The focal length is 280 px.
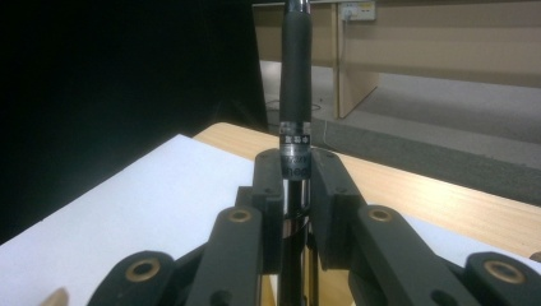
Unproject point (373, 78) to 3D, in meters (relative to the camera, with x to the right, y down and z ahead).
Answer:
(0.756, -0.547, 2.029)

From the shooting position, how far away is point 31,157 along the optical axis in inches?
27.56

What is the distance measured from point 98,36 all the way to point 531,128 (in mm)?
2050

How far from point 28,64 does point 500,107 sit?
2272 millimetres

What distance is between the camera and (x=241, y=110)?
133.1 centimetres

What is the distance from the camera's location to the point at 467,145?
146.4 cm

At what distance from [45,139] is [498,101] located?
7.636 feet

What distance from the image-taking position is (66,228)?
0.36 metres

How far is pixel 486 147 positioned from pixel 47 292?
1785 mm

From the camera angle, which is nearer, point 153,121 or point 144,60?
point 144,60

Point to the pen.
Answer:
(295, 89)

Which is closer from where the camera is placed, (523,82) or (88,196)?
(88,196)

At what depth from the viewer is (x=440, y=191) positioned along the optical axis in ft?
1.16

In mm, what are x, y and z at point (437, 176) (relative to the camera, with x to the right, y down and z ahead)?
(796, 113, 1317)

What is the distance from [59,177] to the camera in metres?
0.76

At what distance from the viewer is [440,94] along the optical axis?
1946 millimetres

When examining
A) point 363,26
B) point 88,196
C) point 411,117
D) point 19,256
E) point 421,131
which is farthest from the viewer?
point 411,117

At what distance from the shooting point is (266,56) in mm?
1771
